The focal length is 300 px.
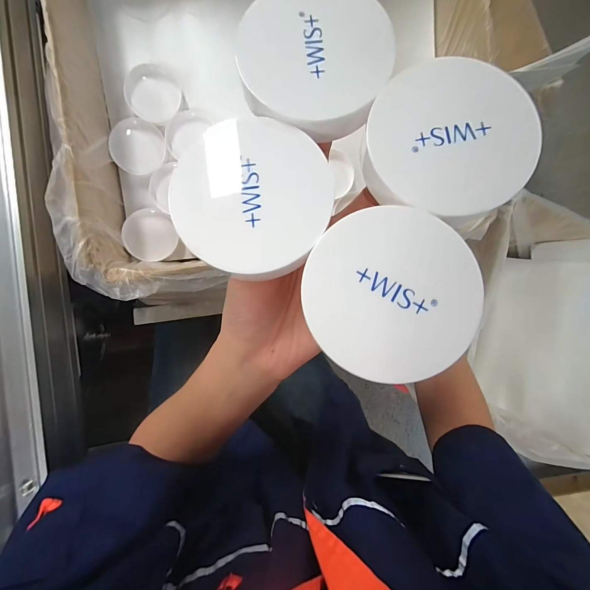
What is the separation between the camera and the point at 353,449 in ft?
1.197

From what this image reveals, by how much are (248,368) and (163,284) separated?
23.5cm

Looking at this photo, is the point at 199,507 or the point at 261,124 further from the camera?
the point at 199,507

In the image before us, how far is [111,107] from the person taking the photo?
0.438 metres

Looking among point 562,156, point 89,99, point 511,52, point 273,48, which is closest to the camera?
point 273,48

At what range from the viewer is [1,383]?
13.60 inches

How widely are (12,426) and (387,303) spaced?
1.472ft

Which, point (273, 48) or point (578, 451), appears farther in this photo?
point (578, 451)

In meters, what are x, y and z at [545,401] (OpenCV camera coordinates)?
(0.622, 0.263, 0.752)

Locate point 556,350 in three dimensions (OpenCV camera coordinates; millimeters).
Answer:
(666, 142, 771)

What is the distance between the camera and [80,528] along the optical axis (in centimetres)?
18.2

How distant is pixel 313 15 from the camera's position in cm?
14.7

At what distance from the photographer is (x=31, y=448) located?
34.6cm

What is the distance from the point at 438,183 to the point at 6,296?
0.464 metres

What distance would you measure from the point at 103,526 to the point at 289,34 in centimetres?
29.2

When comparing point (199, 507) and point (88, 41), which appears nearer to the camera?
point (199, 507)

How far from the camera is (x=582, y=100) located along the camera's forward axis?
1388 mm

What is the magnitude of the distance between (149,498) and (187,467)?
0.057m

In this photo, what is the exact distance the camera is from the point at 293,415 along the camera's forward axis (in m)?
0.508

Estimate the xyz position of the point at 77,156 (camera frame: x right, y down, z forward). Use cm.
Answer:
(-25.2, -16.0, 34.6)

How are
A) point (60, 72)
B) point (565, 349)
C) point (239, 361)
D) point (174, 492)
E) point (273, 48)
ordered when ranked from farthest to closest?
point (565, 349) → point (60, 72) → point (174, 492) → point (239, 361) → point (273, 48)

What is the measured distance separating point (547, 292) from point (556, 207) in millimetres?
235

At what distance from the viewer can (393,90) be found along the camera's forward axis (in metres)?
0.142
